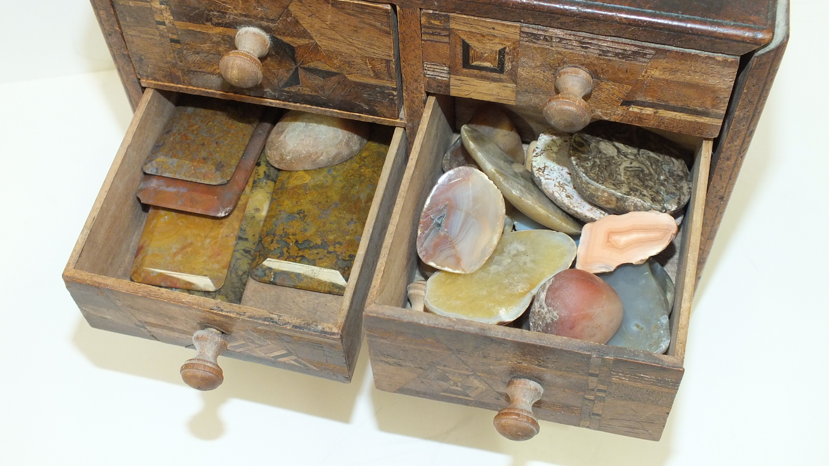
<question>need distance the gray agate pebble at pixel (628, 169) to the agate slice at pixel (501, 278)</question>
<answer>approx. 72 mm</answer>
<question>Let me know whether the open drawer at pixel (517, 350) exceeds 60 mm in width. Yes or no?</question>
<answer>yes</answer>
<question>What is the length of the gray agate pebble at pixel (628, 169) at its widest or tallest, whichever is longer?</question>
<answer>approx. 52 mm</answer>
